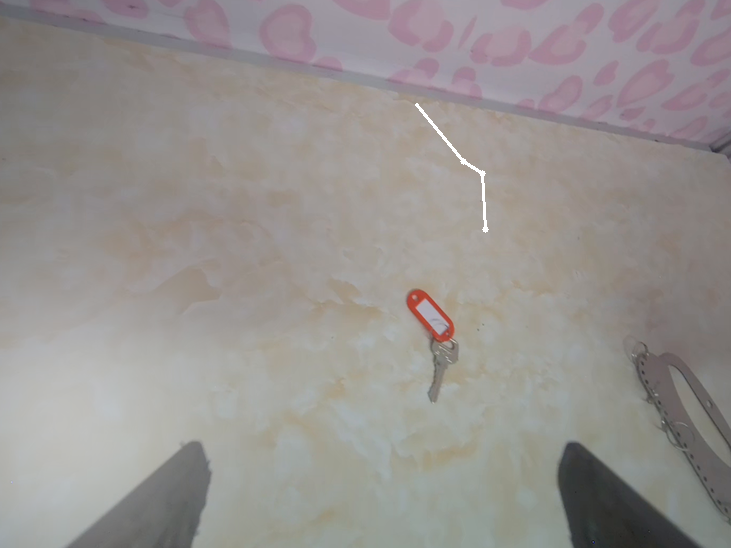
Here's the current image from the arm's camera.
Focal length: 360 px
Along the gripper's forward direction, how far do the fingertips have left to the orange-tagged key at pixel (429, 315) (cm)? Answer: 18.9 cm
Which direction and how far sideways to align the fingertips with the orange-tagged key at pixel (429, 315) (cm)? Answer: 4.6 cm right
